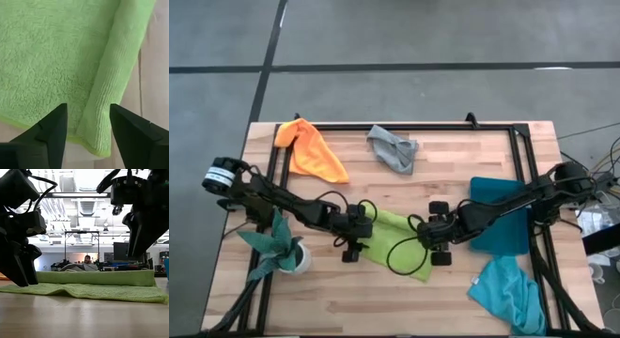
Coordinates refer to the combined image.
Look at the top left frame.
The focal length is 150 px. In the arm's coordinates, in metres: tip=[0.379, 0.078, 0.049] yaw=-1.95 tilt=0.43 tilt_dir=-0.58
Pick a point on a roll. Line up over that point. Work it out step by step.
Roll: at (113, 80)
Going straight down, the gripper lands at: (83, 105)
Gap right in the image ≈ 0.032 m
Gap up in the image ≈ 0.027 m
Image right, in the arm's axes = (cos(yaw), sin(yaw)) = (cos(-1.95), sin(-1.95)) = (-0.370, -0.929)
Image up, in the arm's axes = (-sin(yaw), cos(yaw)) = (0.929, -0.370)
Move = gap right × image right + gap up × image up = 0.032 × (-0.370, -0.929) + 0.027 × (0.929, -0.370) = (0.013, -0.040) m
New position = tip + move = (0.379, 0.078) + (0.013, -0.040) = (0.392, 0.038) m
Distance to move = √(0.013² + (-0.040)²) = 0.042 m
Lined up before the move (within 0.02 m)? 0.042 ≥ 0.02, so no
